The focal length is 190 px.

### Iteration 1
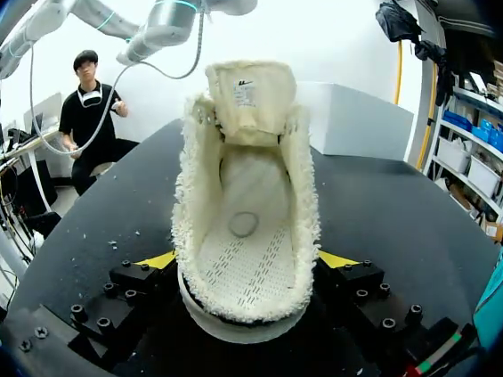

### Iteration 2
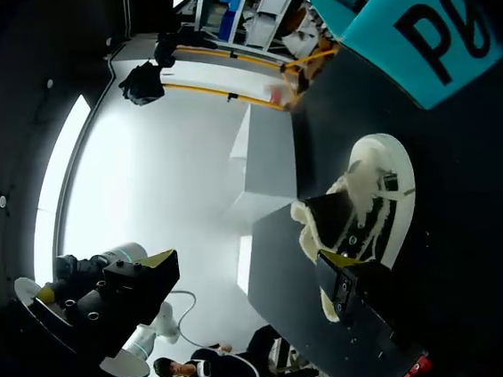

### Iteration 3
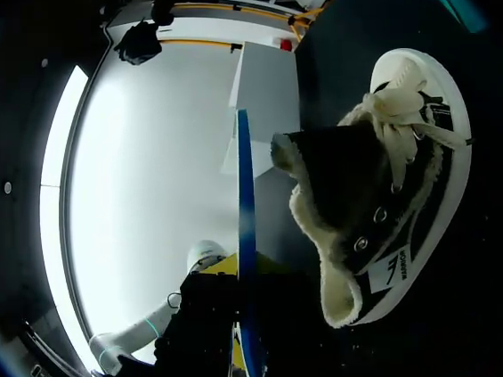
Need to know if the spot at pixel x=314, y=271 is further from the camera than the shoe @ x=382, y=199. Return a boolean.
true
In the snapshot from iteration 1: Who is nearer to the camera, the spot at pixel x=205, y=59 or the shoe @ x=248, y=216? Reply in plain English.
The shoe @ x=248, y=216 is in front.
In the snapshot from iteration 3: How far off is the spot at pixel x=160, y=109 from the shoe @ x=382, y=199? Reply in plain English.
My estimate is 187.4 centimeters.
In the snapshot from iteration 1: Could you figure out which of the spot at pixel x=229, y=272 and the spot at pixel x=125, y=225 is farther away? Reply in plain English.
It's the spot at pixel x=125, y=225.
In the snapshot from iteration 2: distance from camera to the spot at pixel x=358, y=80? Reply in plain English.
The spot at pixel x=358, y=80 sits about 27.1 centimeters away.
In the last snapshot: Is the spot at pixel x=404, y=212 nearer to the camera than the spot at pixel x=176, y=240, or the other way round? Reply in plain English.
The spot at pixel x=404, y=212, it seems.
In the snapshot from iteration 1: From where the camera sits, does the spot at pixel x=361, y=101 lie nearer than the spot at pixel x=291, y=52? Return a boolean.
true
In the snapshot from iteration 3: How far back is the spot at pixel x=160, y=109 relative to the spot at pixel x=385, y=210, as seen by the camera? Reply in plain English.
By about 143.9 centimeters.
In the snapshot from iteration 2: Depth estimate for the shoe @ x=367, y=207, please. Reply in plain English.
Roughly 17.2 centimeters from the viewpoint.
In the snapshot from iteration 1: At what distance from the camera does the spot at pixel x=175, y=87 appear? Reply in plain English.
Approximately 133.9 centimeters.
